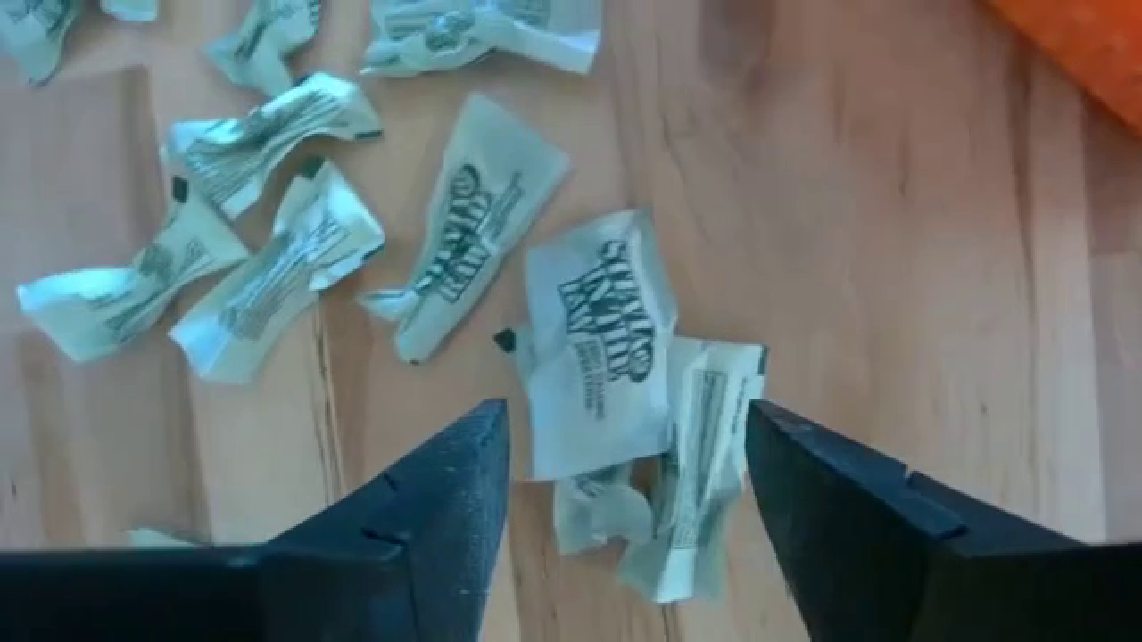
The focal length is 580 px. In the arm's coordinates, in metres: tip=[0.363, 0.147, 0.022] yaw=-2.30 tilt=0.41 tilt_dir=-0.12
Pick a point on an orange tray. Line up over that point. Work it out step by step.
Orange tray: at (1073, 27)
Going straight down, the gripper lands at: (653, 399)
Offset right in the image ≈ 0.079 m
Offset up in the image ≈ 0.075 m
Image right, in the arm's axes = (cos(yaw), sin(yaw)) = (cos(-2.30), sin(-2.30)) = (-0.666, -0.746)
Image up, in the arm's axes = (-sin(yaw), cos(yaw)) = (0.746, -0.666)
Move = offset right · image right + offset up · image up = 0.079 · (-0.666, -0.746) + 0.075 · (0.746, -0.666) = (0.003, -0.109) m
Goal = tip + move = (0.363, 0.147) + (0.003, -0.109) = (0.366, 0.038) m
Distance to move = √(0.003² + (-0.109)²) = 0.109 m
Lined up already (within 0.02 m)? 0.109 ≥ 0.02, so no
